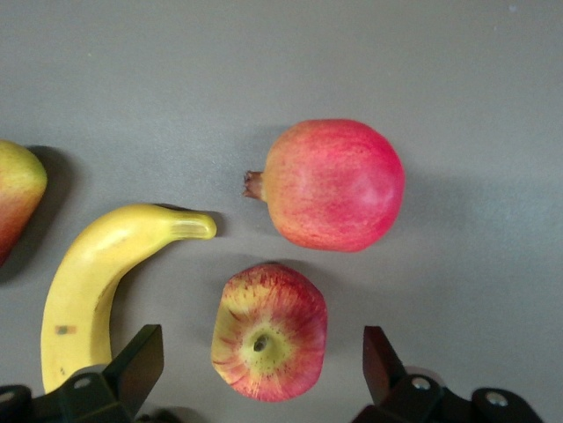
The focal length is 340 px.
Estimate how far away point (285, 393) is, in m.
0.179
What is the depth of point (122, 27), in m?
0.227
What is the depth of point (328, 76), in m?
0.222
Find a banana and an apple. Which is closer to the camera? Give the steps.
Banana: at (98, 285), depth ≈ 20.9 cm
Apple: at (270, 331), depth ≈ 17.7 cm
Depths: 17.7 < 20.9
Closer to the camera: apple
